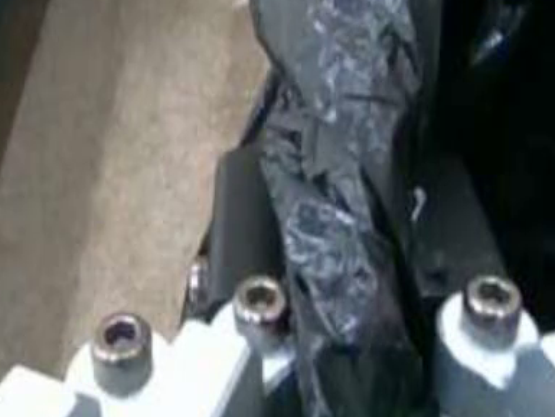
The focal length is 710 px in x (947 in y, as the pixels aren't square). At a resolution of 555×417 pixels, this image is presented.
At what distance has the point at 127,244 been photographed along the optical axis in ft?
2.532

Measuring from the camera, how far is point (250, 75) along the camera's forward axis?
85.6 centimetres

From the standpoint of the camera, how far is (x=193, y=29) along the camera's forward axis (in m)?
0.929

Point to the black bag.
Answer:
[355,98]

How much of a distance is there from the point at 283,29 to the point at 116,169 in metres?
0.733

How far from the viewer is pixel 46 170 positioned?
0.864 metres

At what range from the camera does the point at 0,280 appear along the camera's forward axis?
0.791m

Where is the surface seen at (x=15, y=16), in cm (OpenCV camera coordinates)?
(-40.1, -21.9, 105.1)

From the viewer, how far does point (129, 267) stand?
0.755 metres

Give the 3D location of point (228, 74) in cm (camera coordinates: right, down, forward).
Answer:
(-6.2, -12.5, 86.9)

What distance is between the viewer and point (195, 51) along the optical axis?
0.907 metres

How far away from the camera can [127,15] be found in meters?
0.986
